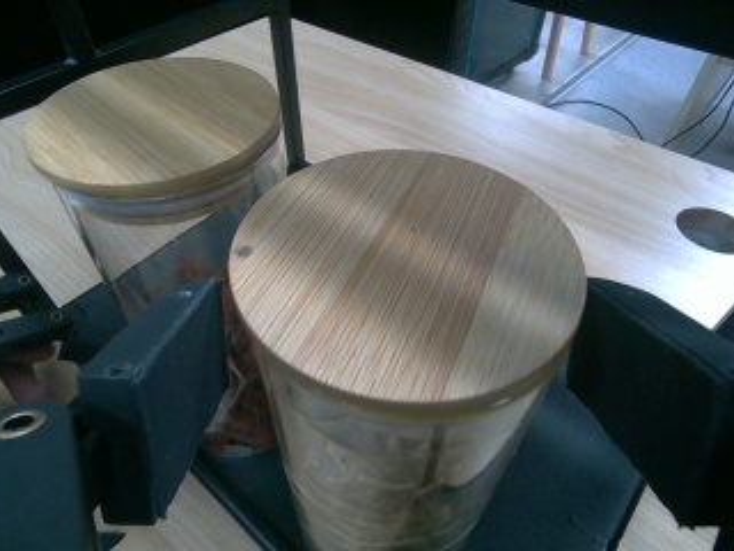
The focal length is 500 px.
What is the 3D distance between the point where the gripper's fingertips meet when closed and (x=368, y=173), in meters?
0.030

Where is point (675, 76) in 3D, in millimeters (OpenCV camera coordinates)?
(1187, -765, 1929)

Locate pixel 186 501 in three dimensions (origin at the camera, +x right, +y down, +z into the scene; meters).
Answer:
(-0.084, 0.105, 0.228)

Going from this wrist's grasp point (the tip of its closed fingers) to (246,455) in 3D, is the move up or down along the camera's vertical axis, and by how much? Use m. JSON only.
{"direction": "down", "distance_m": 0.076}

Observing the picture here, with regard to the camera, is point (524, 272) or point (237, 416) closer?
point (524, 272)

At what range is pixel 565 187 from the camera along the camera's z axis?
39.2 cm

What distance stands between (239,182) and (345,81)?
42.6 cm

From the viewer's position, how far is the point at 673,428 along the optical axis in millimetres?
71

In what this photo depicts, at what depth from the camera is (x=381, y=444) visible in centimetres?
8.6

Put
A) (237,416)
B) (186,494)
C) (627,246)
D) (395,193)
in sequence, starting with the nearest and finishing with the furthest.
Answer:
(395,193) → (237,416) → (186,494) → (627,246)

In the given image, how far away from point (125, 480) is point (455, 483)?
0.205 ft

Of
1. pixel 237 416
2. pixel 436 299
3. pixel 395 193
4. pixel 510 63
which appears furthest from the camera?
pixel 510 63

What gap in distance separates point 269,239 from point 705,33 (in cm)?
16.2

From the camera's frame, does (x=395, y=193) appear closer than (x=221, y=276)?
Yes

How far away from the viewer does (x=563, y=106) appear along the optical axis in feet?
5.813

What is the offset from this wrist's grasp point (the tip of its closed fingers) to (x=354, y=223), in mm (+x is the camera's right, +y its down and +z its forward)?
(-9, -17, -11)

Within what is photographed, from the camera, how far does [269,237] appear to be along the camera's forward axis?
0.099 metres

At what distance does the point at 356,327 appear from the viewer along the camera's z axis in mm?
84

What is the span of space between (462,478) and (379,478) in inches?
0.67

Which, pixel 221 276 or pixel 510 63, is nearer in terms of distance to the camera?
pixel 221 276

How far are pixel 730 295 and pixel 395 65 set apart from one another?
0.384m

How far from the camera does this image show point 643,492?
224mm

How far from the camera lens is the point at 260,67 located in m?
0.542

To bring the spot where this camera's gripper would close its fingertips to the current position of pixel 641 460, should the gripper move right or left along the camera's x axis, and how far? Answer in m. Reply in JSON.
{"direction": "right", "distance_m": 0.036}

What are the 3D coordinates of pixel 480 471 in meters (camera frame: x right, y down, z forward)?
(0.023, 0.040, 0.102)

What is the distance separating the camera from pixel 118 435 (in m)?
0.065
